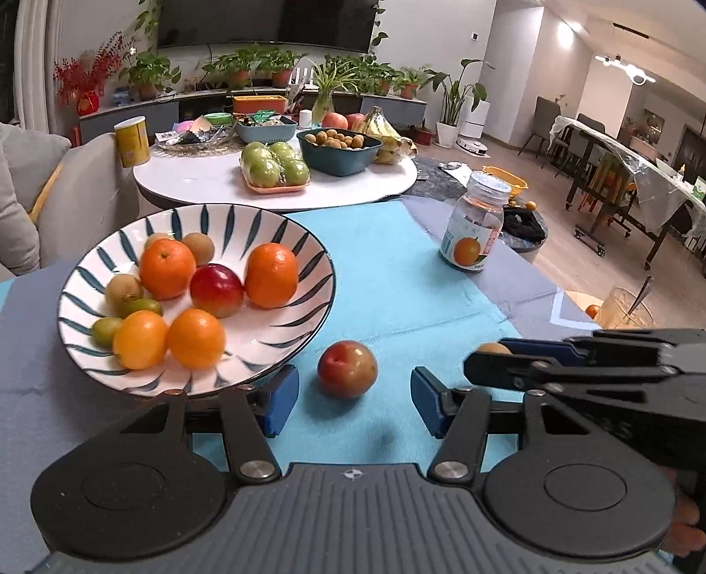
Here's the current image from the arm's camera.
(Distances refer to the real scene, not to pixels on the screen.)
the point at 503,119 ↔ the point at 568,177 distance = 44 in
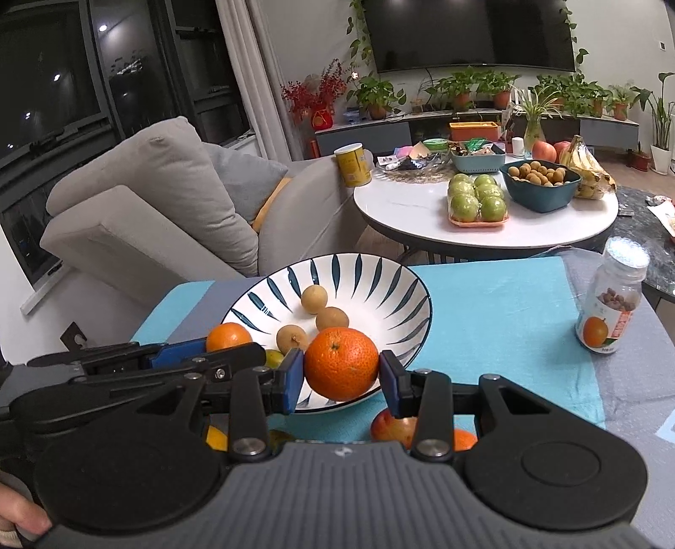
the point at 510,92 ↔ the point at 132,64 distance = 96 in
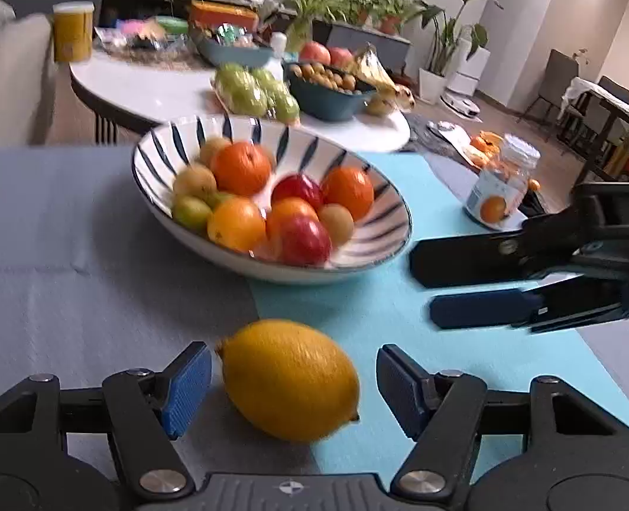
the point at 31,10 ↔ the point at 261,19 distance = 53 in
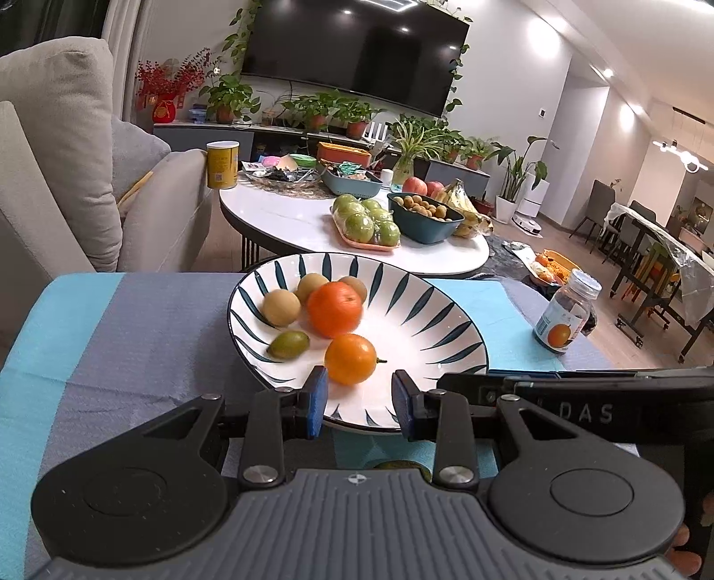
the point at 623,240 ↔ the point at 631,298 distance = 43 in
